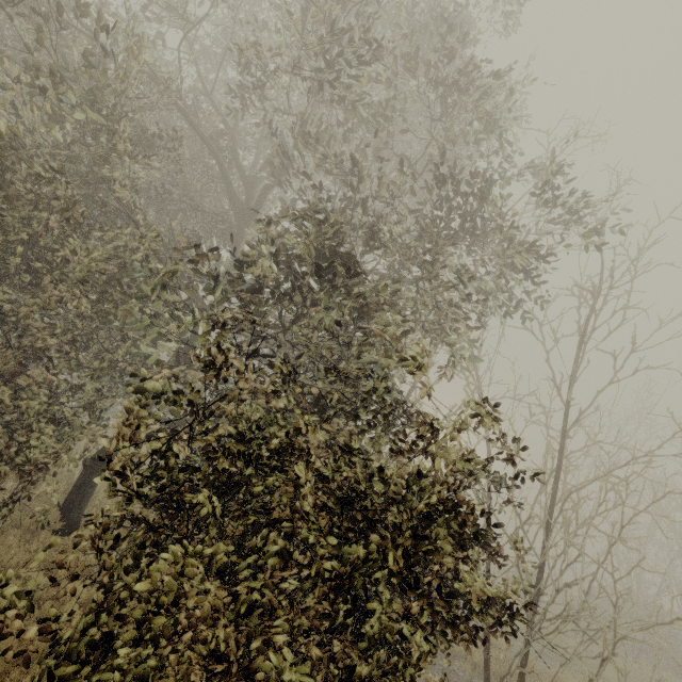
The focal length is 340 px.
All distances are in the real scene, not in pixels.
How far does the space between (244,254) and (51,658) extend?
567 centimetres

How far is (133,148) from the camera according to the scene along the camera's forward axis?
5887 millimetres

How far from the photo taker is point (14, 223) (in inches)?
185

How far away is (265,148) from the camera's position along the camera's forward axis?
12.3 metres

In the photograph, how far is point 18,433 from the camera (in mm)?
5820

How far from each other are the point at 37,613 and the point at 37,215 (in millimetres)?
5440

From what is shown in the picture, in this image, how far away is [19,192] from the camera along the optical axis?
192 inches

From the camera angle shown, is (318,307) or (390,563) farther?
(318,307)

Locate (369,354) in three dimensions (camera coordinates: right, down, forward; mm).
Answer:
(424, 200, 5125)

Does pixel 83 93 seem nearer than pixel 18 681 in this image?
No

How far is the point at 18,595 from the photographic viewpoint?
2.11 m

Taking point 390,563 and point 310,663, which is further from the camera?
point 310,663

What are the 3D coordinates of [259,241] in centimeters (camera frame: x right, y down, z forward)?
(-108, -131, 450)

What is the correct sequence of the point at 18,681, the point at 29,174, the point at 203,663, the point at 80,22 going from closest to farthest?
the point at 203,663 < the point at 18,681 < the point at 29,174 < the point at 80,22

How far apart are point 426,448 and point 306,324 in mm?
2914

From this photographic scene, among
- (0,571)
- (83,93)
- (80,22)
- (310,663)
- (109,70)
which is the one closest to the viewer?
(310,663)

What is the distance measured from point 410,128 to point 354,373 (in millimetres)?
9644

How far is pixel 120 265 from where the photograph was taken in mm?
5570

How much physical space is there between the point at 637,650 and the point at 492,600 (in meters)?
26.2

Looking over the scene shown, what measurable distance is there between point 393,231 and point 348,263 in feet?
5.23

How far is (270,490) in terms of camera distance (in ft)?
8.64

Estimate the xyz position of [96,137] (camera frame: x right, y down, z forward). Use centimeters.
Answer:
(-398, -331, 555)

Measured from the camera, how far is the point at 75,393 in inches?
262
